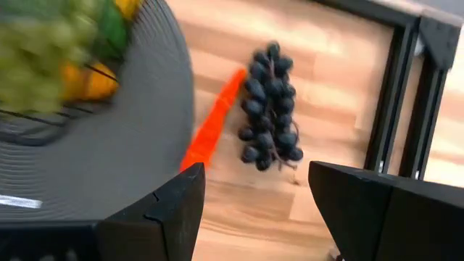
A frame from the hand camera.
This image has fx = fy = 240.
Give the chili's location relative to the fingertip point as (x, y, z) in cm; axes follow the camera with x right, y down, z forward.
(-3.7, -2.3, 15.9)
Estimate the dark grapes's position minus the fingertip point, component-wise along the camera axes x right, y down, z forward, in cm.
(2.6, -4.3, 15.4)
